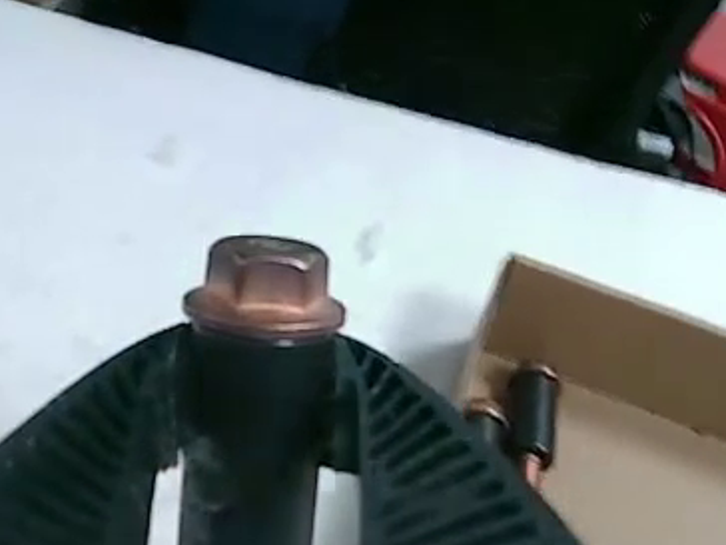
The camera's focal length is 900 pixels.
<question>If I'm looking through this camera, how far away is the cardboard box at (693, 368) (centimeters)? Digits only.</question>
<answer>34.2</answer>
<question>If I'm looking through this camera, how far away is the surface at (427, 74) (centimeters)? Digits only.</question>
<answer>60.8</answer>
<question>Camera distance of the surface at (473, 80) (centimeters)? Digits only.</question>
<answer>59.8</answer>
<question>Let me know the depth of the surface at (539, 64). Give it in centimeters. Digits only.</question>
<answer>57.8</answer>
<question>What distance separates the surface at (164, 540) from the camera (centimeters)? Digits only.</question>
<answer>28.0</answer>
<question>distance from camera to the surface at (577, 202) (centimeters)? Digits only.</question>
<answer>44.3</answer>
